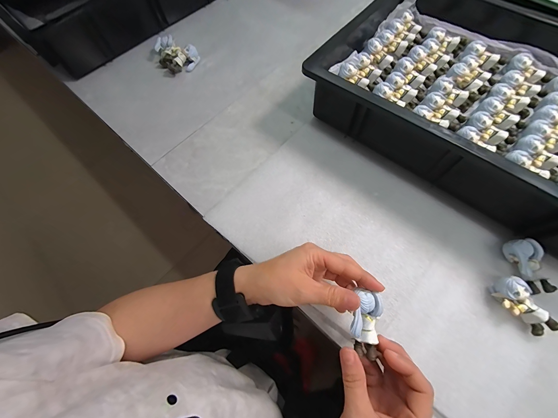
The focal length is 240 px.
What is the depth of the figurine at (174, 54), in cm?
46.5
